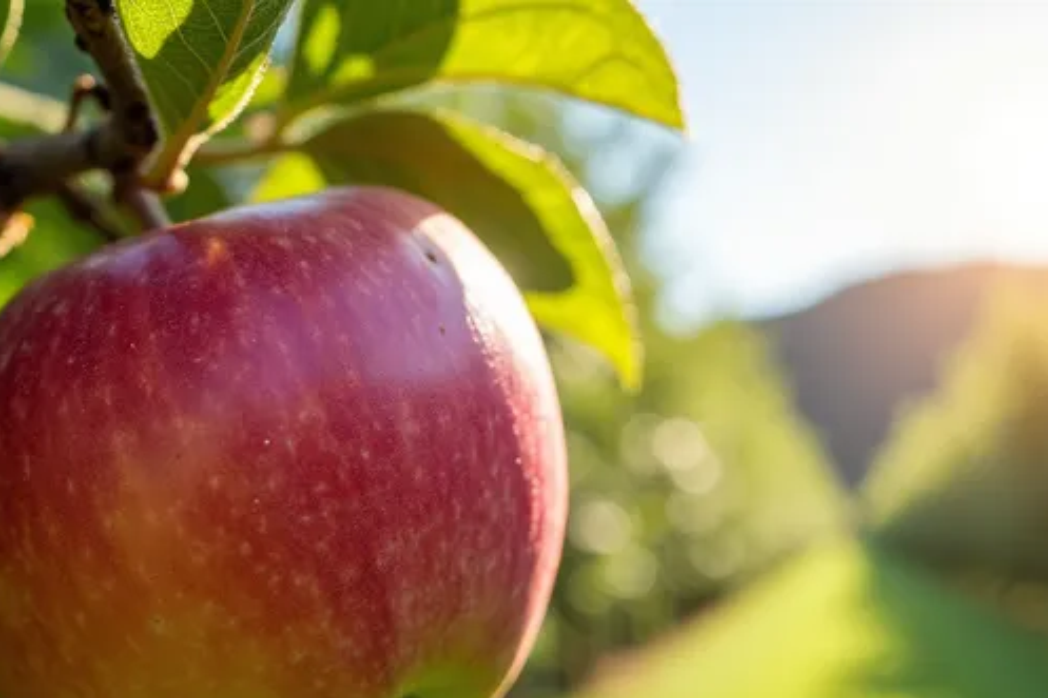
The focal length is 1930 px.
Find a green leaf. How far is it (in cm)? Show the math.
Pixel: (492, 211)
Edges: (336, 123), (631, 300)
Size in the image = √((631 - 336)² + (300 - 123)²) = 344 px
Real size ≈ 4.5 cm
Distance = focal length · real size / size in the image = 1930 · 4.5 / 344 = 25.2 cm
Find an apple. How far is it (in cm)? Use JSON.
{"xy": [254, 498], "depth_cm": 23.9}
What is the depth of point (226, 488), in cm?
23.9
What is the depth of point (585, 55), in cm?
24.6
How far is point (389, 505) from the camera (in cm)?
24.0
